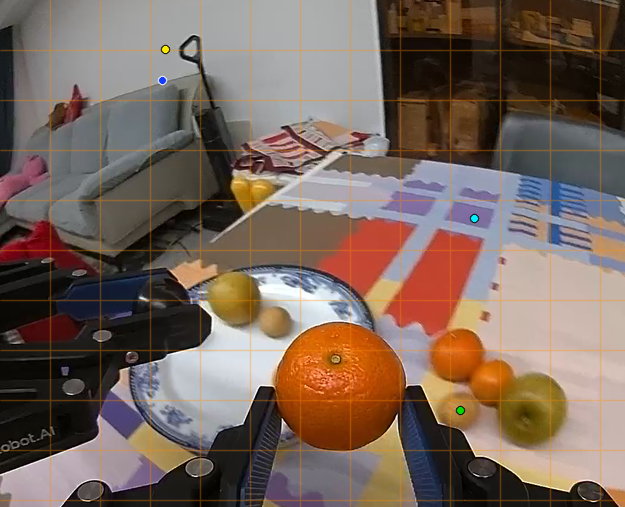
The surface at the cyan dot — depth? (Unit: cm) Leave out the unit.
46.9
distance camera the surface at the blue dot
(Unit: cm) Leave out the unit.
216.5
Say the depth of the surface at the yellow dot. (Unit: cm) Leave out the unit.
201.5
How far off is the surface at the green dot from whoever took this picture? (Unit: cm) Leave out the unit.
21.6
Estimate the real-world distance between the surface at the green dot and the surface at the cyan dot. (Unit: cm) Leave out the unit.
31.7
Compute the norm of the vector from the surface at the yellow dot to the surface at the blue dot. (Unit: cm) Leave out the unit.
22.2
